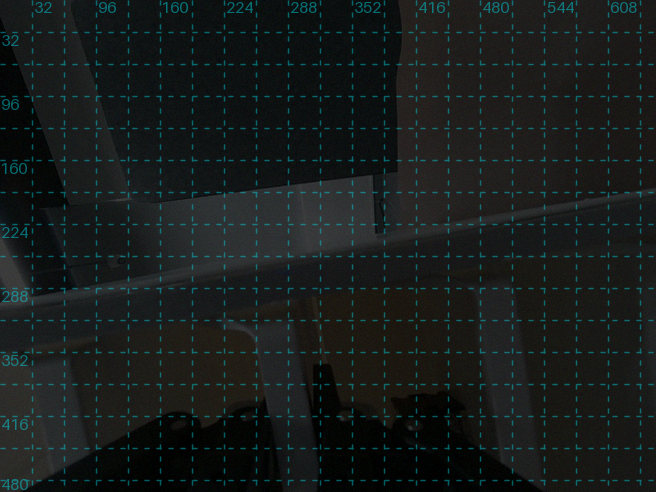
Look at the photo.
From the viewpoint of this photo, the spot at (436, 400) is 8 inches away.
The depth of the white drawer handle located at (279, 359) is 5 inches.
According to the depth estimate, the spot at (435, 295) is 8 inches from the camera.
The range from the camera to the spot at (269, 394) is 5 inches.
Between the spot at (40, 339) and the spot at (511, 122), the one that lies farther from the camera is the spot at (511, 122).
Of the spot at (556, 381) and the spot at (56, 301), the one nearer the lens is the spot at (56, 301).
